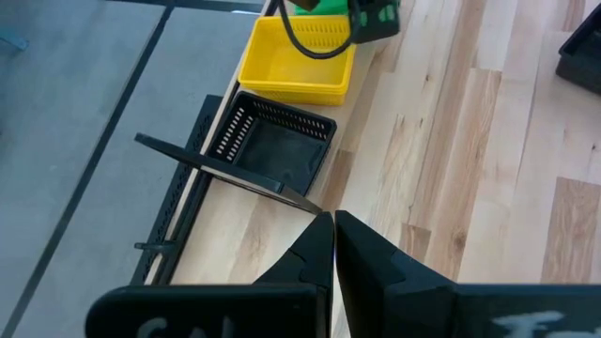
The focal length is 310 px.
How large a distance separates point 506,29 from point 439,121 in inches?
7.44

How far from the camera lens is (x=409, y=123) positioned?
0.470 meters

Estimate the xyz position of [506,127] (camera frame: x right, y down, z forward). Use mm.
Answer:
(292, -64, 432)

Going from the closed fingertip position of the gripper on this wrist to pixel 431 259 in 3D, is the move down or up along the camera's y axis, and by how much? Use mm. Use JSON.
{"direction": "down", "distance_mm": 99}

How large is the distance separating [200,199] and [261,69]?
236 millimetres

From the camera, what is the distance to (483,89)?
1.499 ft

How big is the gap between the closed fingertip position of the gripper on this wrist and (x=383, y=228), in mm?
347

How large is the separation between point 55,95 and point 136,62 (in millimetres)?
638

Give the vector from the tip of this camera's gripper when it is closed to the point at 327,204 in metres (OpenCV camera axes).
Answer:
(0.026, 0.030, 0.356)

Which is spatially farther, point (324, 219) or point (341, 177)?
point (341, 177)

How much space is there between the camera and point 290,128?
1.513ft

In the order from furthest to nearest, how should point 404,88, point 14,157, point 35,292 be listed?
point 14,157 → point 35,292 → point 404,88

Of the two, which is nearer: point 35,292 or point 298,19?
point 298,19

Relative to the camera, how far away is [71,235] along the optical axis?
5.405ft

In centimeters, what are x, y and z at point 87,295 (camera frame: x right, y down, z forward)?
(-108.2, 61.8, 150.9)

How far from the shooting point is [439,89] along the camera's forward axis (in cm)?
47.4

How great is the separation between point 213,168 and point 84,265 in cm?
168.1

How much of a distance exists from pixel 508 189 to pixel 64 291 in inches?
78.29

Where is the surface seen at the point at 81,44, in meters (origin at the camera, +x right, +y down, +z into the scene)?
(-1.562, -0.897, 2.114)

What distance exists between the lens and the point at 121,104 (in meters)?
1.840

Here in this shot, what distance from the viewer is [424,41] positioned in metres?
0.506

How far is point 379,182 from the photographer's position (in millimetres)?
455

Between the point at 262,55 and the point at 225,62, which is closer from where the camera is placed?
the point at 262,55

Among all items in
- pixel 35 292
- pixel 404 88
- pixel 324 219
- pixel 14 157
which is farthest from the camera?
pixel 14 157

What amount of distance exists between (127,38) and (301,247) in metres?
2.442

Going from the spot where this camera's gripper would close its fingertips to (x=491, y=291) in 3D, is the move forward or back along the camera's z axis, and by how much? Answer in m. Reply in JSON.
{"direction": "back", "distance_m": 0.074}

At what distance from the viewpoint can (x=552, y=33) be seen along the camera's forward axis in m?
0.456
